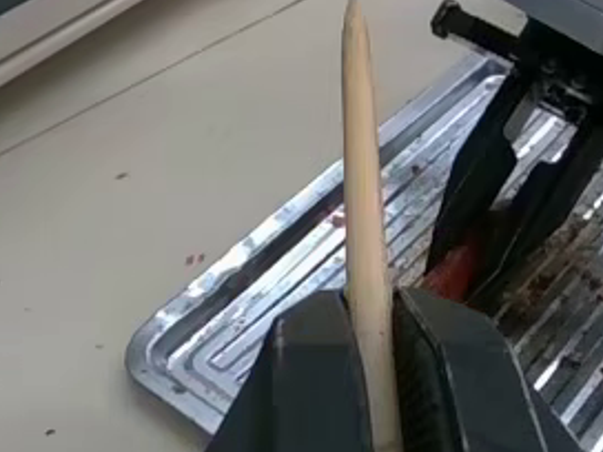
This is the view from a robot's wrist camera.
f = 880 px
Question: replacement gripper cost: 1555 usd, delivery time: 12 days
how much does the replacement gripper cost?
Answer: 1555 usd

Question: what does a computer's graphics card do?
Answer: it processes and renders the images that get shown on the screen.

Question: Say whether the spot at (491,304) is located less than 400 mm from the camera that shot this.
Answer: yes

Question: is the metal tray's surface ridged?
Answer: yes, it has ridges

Question: Say which is more distant from the camera: the spot at (47,151) or the wooden skewer near (362,240).
Answer: The spot at (47,151), by depth.

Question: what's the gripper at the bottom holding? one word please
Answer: skewer

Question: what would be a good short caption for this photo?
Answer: robot grippers working over a metal tray

